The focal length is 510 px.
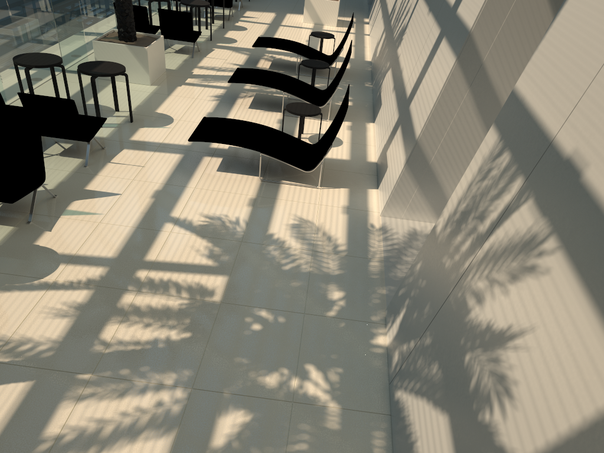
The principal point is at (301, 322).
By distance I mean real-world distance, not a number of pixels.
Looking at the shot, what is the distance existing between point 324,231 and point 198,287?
186 centimetres

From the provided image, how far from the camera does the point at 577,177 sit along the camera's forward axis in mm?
2623

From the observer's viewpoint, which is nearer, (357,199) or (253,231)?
(253,231)

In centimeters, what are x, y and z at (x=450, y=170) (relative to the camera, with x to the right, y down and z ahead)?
(179, -183, 619)

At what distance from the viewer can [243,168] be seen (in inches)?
288

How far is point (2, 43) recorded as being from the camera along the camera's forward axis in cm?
789

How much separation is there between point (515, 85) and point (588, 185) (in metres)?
1.60

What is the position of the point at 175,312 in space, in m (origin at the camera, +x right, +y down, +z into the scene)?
(-1.19, -0.09, 4.85)

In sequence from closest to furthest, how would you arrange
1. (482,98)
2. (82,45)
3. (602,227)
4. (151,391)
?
(602,227) → (151,391) → (482,98) → (82,45)

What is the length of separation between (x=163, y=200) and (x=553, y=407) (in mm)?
5362

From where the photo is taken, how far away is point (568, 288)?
242 cm

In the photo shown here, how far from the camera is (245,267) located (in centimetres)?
551

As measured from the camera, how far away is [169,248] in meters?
5.65

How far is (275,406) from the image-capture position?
4.11m

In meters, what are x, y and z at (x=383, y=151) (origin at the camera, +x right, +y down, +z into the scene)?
(1.22, -2.56, 7.69)

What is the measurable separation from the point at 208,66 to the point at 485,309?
9936mm

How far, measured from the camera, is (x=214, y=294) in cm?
511

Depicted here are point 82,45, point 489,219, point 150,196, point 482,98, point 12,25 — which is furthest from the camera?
point 82,45

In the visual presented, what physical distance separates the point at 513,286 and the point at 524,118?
1.30 meters

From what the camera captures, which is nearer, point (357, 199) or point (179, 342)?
point (179, 342)

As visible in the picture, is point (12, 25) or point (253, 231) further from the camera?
point (12, 25)

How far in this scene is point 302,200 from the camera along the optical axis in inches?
268

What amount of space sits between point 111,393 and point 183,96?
7.11 m
